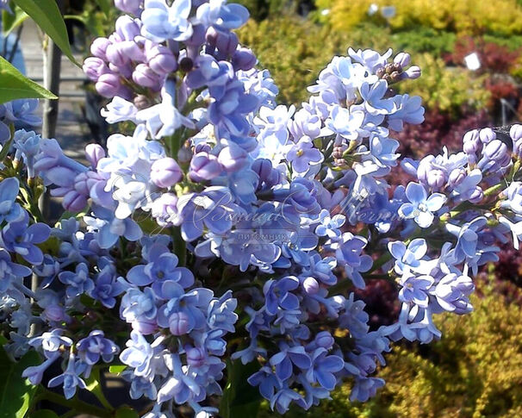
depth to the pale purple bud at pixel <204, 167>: 317 millimeters
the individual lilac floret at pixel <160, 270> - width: 21 millimeters
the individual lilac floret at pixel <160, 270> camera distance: 343 millimeters
